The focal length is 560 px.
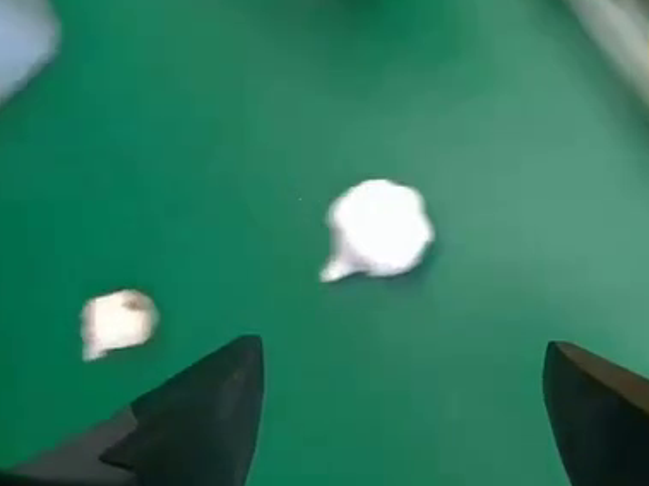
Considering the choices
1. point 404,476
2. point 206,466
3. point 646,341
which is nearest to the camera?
point 206,466

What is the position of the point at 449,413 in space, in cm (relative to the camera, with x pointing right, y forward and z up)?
(7.3, 31.7, -10.0)

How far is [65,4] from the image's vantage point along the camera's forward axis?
475 mm

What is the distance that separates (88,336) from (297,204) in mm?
192

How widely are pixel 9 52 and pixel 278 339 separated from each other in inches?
12.10

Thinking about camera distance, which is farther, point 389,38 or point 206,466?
point 389,38

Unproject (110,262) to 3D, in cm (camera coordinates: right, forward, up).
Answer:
(-15.9, 42.4, -1.5)

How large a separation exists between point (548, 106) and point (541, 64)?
27mm

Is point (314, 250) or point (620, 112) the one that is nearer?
point (620, 112)

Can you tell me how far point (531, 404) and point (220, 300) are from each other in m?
0.211

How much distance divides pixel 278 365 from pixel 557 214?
0.196m

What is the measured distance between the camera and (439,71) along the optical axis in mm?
346

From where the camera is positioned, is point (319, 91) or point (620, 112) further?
point (319, 91)

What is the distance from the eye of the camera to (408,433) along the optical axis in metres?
0.325

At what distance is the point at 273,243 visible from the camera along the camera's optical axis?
37.5cm

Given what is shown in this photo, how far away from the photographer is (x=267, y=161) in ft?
1.260

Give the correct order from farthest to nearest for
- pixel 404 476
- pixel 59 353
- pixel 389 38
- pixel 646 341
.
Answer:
pixel 59 353, pixel 389 38, pixel 404 476, pixel 646 341

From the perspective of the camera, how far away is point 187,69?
16.52 inches

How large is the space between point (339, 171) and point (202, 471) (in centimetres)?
30.0

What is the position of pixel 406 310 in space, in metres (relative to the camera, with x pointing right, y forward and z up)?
(0.050, 0.334, -0.041)

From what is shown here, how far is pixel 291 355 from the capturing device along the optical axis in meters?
0.359

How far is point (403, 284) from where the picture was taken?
0.337m

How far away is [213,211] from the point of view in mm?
396
